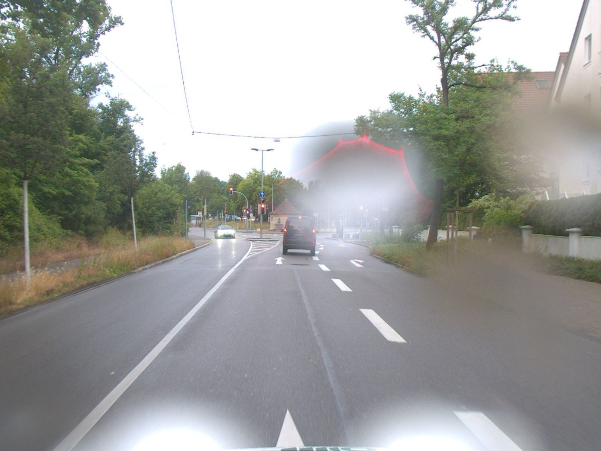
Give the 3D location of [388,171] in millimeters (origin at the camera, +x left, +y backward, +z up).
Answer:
(-7560, -52261, 4415)

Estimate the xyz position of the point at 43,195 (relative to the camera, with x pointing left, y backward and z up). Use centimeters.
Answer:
(1309, -3078, 147)

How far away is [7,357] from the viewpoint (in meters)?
7.07

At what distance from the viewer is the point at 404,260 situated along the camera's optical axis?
22.7 metres

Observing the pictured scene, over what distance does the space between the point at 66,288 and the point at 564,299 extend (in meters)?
10.9

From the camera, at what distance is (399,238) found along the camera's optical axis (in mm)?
29203

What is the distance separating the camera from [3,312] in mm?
10294

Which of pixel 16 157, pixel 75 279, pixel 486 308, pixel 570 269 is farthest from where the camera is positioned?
pixel 570 269

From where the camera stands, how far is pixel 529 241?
78.7ft

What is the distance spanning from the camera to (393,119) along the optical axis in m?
21.6

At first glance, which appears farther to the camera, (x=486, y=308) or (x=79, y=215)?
(x=79, y=215)

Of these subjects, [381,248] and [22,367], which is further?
[381,248]

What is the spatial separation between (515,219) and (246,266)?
37.3ft

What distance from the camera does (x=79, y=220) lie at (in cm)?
3328

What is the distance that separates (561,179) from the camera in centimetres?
3263

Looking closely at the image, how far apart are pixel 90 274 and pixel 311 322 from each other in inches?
338

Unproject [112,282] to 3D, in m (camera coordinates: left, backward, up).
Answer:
(4.79, -15.49, -1.39)

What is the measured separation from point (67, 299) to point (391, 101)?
47.3ft

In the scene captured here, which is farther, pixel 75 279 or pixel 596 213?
pixel 596 213

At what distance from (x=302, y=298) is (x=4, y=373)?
21.6 feet

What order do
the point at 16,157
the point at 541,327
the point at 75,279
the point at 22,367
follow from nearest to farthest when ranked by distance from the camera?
the point at 22,367 < the point at 541,327 < the point at 16,157 < the point at 75,279

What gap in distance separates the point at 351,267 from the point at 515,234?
25.5 feet

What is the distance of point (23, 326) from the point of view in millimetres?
9365
